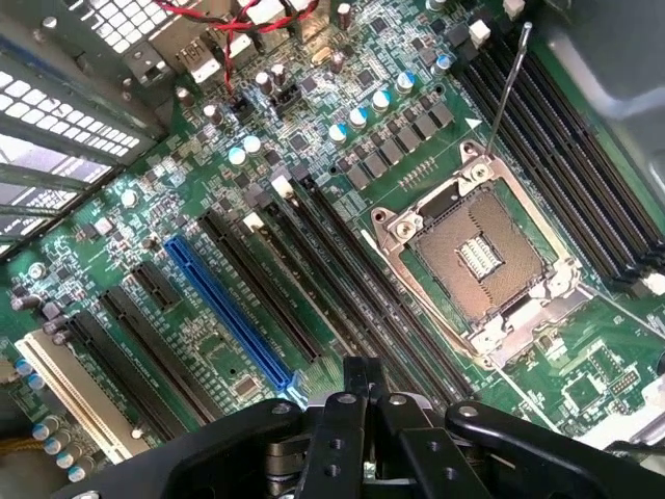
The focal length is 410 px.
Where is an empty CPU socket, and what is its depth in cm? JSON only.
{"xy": [483, 261], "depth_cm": 20.7}
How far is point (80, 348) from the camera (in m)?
0.205
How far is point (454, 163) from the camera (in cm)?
20.6
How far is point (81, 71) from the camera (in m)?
0.140
